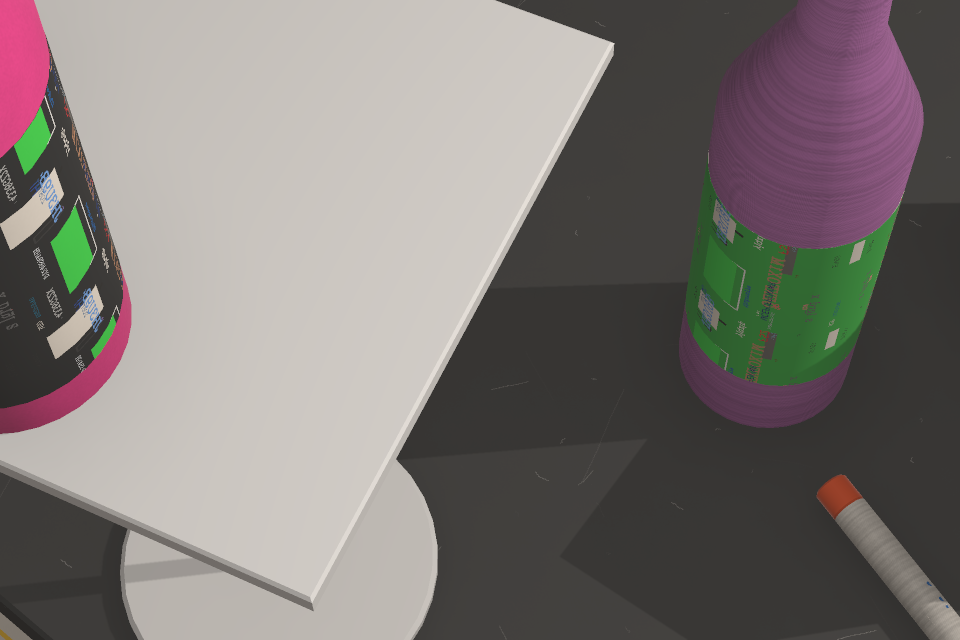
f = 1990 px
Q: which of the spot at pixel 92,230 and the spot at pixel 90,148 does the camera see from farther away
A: spot at pixel 90,148
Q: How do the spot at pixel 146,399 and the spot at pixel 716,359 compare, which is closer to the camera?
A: spot at pixel 146,399
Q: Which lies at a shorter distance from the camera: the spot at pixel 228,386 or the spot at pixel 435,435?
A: spot at pixel 228,386
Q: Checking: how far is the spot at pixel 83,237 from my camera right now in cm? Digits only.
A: 50.9
